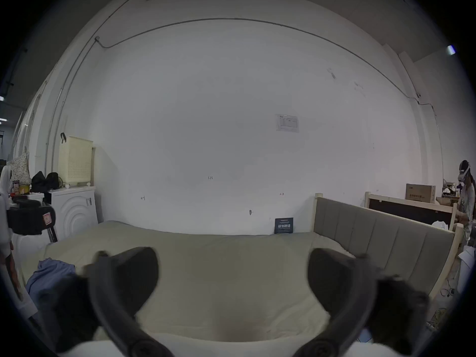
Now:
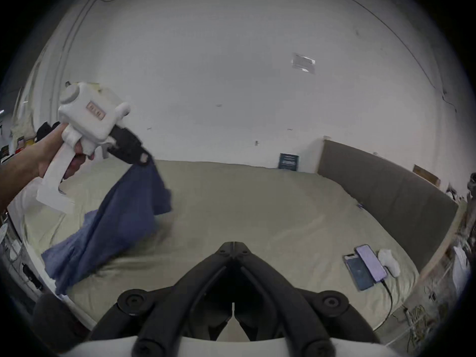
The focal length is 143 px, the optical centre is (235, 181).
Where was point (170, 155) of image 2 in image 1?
[164, 226]
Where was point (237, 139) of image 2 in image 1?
[230, 209]
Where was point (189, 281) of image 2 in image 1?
on the gripper
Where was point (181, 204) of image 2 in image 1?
[183, 292]
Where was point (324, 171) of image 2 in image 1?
[319, 229]
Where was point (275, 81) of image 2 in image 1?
[263, 147]
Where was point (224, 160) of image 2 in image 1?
[219, 231]
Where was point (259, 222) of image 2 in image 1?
[261, 305]
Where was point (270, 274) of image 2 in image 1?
on the gripper
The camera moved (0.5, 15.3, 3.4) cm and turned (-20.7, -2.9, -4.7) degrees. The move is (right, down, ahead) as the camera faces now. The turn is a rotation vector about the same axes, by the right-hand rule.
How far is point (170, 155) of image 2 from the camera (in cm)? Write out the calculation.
Same point in image 1: (164, 226)
Lens distortion: too large to triangulate
Depth by eye ≈ 118.4 cm
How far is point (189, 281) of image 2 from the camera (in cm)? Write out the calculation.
Same point in image 1: it moves with the camera, so can't triangulate
Depth by eye ≈ 5.9 cm
